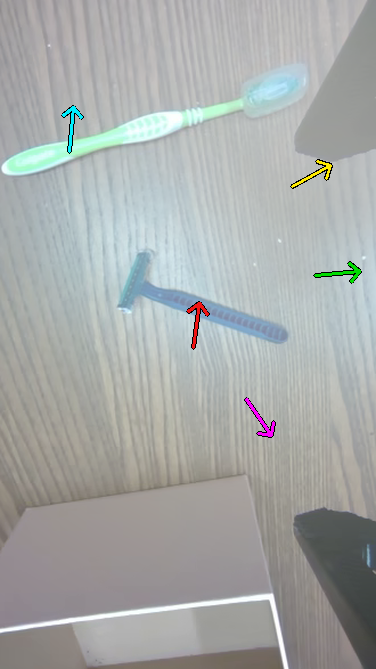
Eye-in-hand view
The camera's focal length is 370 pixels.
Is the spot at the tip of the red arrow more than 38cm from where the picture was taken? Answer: no
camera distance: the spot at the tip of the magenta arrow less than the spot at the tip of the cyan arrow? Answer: no
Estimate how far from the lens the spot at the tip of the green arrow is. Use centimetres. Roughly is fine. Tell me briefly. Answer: Looks like 25cm.
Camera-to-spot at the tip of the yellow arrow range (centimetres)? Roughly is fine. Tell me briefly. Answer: Looks like 23cm.
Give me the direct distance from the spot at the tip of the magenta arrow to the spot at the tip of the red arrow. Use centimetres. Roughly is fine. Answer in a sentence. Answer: I'd say 12cm.
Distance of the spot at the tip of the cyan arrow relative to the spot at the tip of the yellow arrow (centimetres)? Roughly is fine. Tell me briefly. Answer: Somewhere around 16cm.
